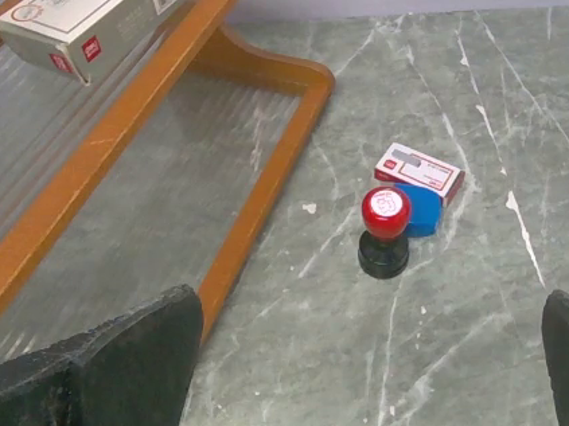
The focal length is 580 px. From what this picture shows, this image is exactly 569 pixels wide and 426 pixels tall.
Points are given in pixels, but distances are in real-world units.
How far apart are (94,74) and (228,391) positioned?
22.7 cm

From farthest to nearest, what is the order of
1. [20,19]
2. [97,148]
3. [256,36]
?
1. [256,36]
2. [20,19]
3. [97,148]

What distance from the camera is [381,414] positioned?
395 mm

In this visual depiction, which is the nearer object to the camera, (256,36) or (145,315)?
(145,315)

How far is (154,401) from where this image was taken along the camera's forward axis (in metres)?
0.126

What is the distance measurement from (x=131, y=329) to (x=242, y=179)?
16.54 inches

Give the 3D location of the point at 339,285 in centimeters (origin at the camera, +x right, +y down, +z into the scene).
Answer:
(4.5, 5.8, 46.0)

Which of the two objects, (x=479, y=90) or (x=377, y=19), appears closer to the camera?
(x=479, y=90)

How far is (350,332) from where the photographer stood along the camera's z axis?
0.435 metres

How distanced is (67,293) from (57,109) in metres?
0.164

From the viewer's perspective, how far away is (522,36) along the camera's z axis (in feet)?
2.046

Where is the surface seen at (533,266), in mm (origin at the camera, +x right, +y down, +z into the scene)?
(203, 44, 448)

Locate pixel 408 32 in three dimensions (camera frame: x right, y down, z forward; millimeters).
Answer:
(140, -203, 644)

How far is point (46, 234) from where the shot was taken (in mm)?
322

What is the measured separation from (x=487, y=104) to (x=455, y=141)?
65 mm

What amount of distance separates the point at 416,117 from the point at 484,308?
0.709ft

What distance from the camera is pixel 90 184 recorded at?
34.6 cm

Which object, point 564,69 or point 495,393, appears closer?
point 495,393

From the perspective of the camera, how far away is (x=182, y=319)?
14.1 centimetres

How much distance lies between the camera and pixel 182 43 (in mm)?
405

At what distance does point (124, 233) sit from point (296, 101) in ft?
0.675

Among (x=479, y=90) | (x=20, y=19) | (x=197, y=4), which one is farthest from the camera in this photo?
(x=479, y=90)

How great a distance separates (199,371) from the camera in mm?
432
